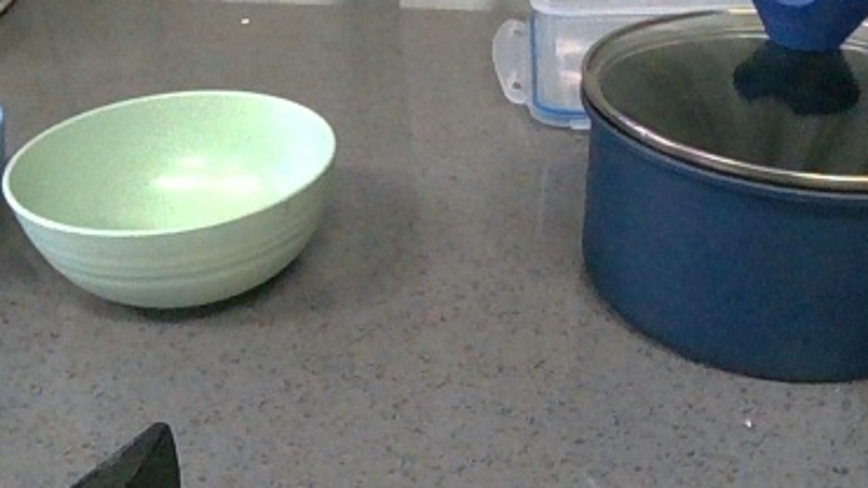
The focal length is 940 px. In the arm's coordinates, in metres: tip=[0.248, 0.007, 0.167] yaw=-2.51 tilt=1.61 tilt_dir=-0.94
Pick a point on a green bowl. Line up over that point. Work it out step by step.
Green bowl: at (174, 191)
Where the gripper would land: below the picture
Gap right in the picture ≈ -0.148 m
Gap up in the picture ≈ 0.316 m
Picture right, in the arm's axes = (cos(yaw), sin(yaw)) = (cos(-2.51), sin(-2.51)) = (-0.807, -0.590)
Picture up, in the arm's axes = (-sin(yaw), cos(yaw)) = (0.590, -0.807)
Move = gap right * picture right + gap up * picture up = -0.148 * (-0.807, -0.590) + 0.316 * (0.590, -0.807) = (0.306, -0.168) m
Goal = tip + move = (0.248, 0.007) + (0.306, -0.168) = (0.554, -0.161) m
Distance to move = sqrt(0.306^2 + (-0.168)^2) = 0.349 m
Lined up to begin with (within 0.02 m)? 0.349 >= 0.02, so no
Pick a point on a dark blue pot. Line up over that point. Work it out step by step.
Dark blue pot: at (798, 219)
Where the gripper would land: below the picture
Gap right in the picture ≈ 0.095 m
Gap up in the picture ≈ 0.188 m
Picture right, in the arm's axes = (cos(yaw), sin(yaw)) = (cos(-2.51), sin(-2.51)) = (-0.807, -0.590)
Picture up, in the arm's axes = (-sin(yaw), cos(yaw)) = (0.590, -0.807)
Move = gap right * picture right + gap up * picture up = 0.095 * (-0.807, -0.590) + 0.188 * (0.590, -0.807) = (0.034, -0.208) m
Goal = tip + move = (0.248, 0.007) + (0.034, -0.208) = (0.282, -0.201) m
Distance to move = sqrt(0.034^2 + (-0.208)^2) = 0.211 m
Lined up to begin with (within 0.02 m)? 0.211 >= 0.02, so no
